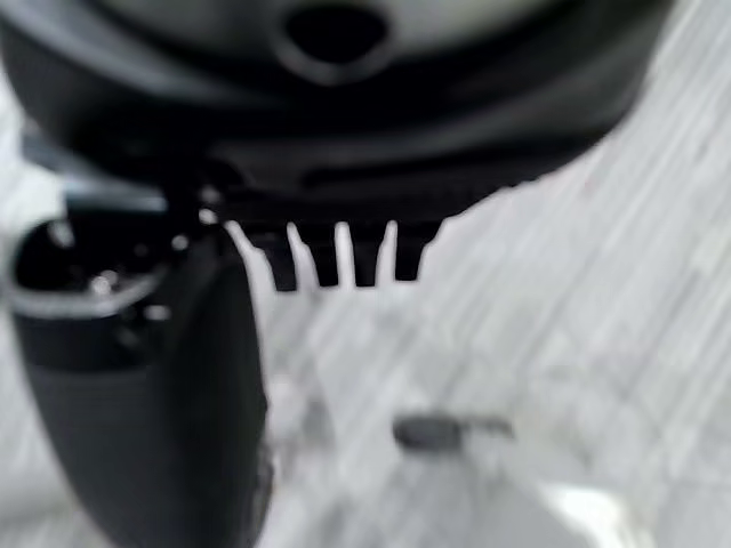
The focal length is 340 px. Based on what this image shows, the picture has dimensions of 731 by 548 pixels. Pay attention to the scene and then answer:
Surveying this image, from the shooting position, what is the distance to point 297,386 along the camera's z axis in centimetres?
71.8

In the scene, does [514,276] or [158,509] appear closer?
[158,509]

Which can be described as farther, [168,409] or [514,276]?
[514,276]

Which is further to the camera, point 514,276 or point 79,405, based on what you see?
point 514,276

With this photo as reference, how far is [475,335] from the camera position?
0.662 metres

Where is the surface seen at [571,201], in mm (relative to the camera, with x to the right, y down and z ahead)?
(413, -168, 688)

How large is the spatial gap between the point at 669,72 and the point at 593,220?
0.365 metres

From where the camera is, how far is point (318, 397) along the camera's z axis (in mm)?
700

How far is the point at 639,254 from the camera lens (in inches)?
25.36

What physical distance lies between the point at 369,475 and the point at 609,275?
0.586 metres

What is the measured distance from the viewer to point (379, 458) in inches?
25.66

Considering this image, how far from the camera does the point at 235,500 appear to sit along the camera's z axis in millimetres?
89

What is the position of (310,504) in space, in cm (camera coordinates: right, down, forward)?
(-10.4, 42.0, 66.4)

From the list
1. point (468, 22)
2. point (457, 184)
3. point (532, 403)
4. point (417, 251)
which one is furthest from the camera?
point (532, 403)

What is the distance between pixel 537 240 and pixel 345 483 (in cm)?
60.2

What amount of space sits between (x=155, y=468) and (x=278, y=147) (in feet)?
0.224

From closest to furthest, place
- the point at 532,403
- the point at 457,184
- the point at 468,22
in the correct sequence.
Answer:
the point at 468,22 < the point at 457,184 < the point at 532,403

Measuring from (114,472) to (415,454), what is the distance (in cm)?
64.7

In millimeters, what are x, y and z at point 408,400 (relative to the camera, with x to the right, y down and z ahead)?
(85, 220, 663)

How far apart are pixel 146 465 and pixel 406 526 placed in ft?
2.230

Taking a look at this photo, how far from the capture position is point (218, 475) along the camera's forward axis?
8.0cm

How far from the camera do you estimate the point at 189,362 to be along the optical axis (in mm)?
66

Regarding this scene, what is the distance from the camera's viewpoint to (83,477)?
0.067m
